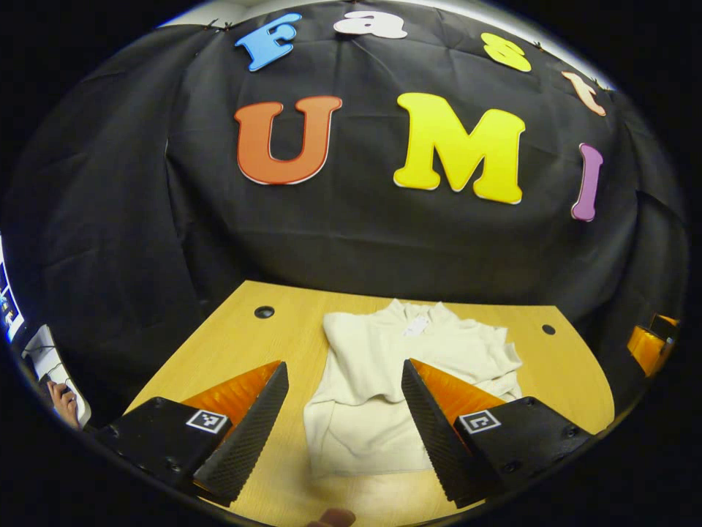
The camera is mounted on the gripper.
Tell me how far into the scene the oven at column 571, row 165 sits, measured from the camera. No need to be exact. Not visible
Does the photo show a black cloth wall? Yes
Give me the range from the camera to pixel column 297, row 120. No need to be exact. 19 inches
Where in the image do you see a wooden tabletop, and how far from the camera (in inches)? column 227, row 345, 16 inches
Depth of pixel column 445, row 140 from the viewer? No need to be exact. 18 inches
